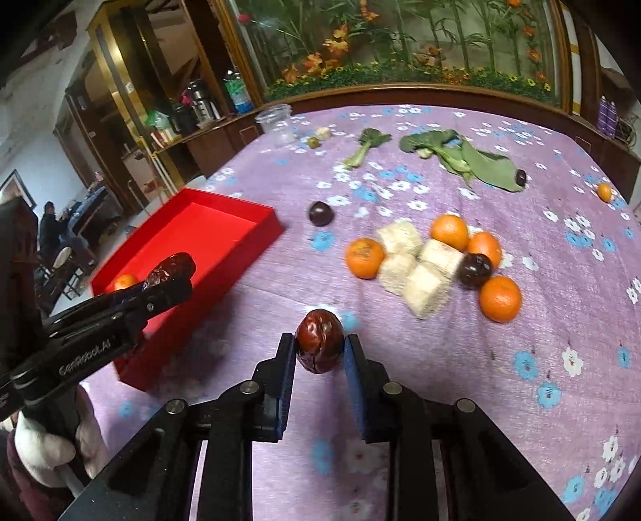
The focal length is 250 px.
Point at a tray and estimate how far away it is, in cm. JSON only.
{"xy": [224, 209], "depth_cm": 32.2}
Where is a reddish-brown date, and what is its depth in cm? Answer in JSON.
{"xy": [319, 346], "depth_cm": 10.9}
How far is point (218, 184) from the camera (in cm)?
42.9
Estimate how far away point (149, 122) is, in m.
1.315
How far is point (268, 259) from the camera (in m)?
0.252
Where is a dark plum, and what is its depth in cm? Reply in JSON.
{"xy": [475, 271], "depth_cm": 14.7}
